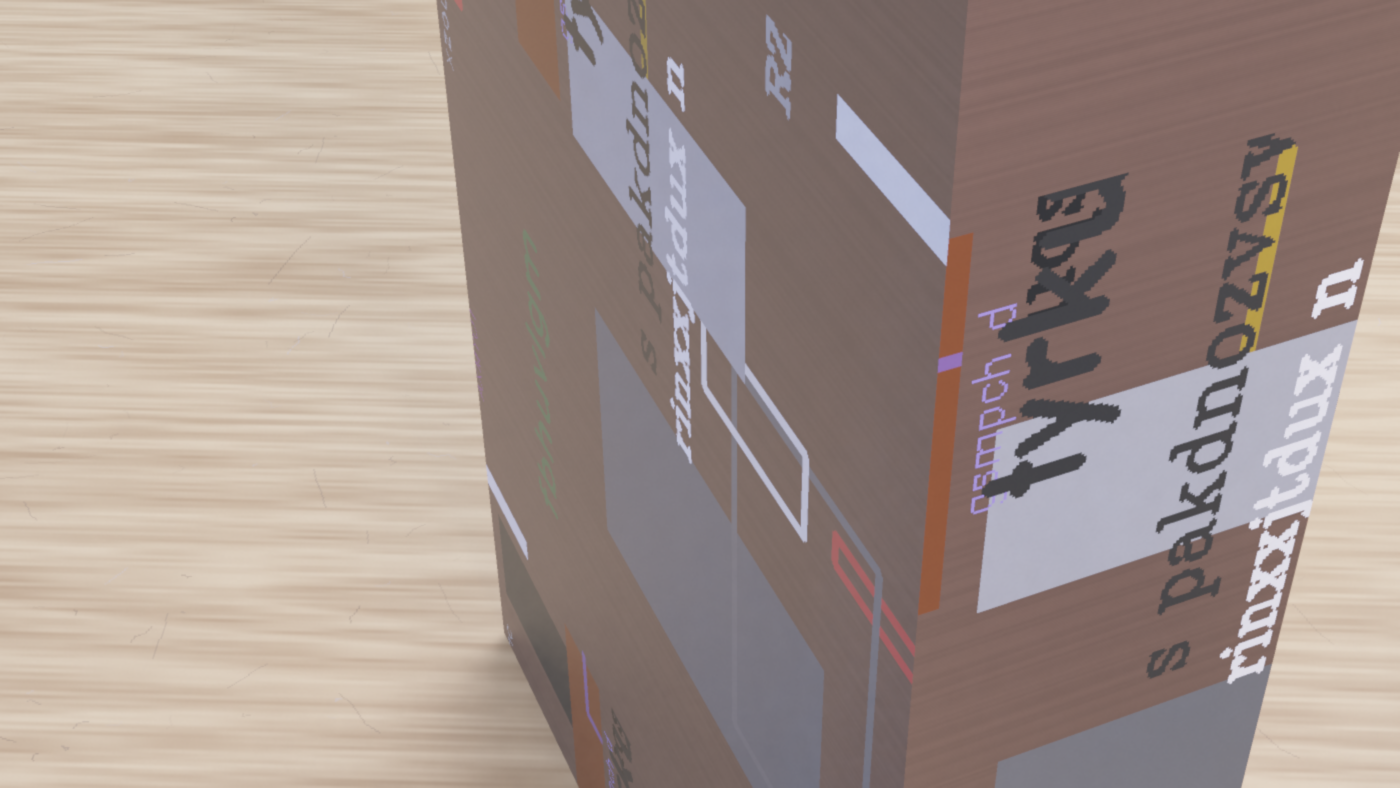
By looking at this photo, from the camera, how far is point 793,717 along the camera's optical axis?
29.7cm

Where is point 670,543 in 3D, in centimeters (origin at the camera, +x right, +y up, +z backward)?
(-0.5, -2.4, -33.4)

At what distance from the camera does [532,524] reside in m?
0.433

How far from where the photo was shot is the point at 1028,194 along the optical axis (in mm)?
206

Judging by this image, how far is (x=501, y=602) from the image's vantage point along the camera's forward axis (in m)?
0.492

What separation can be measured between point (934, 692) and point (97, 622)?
308mm

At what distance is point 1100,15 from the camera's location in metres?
0.196

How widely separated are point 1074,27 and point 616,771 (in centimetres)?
25.7

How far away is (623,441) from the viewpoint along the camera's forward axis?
1.132ft

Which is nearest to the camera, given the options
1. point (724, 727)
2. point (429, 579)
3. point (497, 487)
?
point (724, 727)

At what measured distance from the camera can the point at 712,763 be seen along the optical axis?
34.7 centimetres

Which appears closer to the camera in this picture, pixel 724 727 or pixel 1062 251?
pixel 1062 251

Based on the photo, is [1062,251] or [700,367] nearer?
[1062,251]

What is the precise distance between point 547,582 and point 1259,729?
16.9 centimetres

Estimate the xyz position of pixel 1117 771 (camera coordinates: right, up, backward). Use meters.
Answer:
(0.056, -0.051, -0.279)

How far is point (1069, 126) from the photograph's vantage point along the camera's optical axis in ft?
0.665

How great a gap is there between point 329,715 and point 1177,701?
10.12 inches

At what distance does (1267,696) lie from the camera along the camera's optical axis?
0.482 m

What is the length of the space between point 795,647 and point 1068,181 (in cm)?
10.1

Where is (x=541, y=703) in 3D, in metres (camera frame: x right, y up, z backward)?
(-0.037, -0.071, -0.478)

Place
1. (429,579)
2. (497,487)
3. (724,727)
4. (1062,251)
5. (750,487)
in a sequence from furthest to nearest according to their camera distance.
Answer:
1. (429,579)
2. (497,487)
3. (724,727)
4. (750,487)
5. (1062,251)

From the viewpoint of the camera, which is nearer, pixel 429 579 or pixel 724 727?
pixel 724 727

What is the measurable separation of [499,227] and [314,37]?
35.0cm
